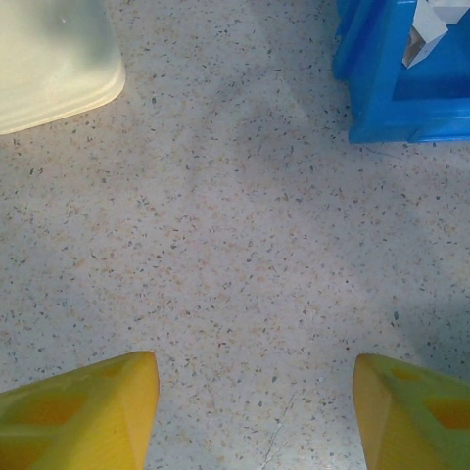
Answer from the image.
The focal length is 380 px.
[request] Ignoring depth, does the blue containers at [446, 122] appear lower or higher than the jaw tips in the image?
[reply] Higher
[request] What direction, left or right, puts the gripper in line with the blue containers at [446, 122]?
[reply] Right
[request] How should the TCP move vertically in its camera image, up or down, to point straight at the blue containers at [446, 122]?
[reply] Up
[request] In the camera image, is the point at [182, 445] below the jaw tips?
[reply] Yes
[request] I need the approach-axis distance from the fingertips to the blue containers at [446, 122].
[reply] Approx. 6.8 inches
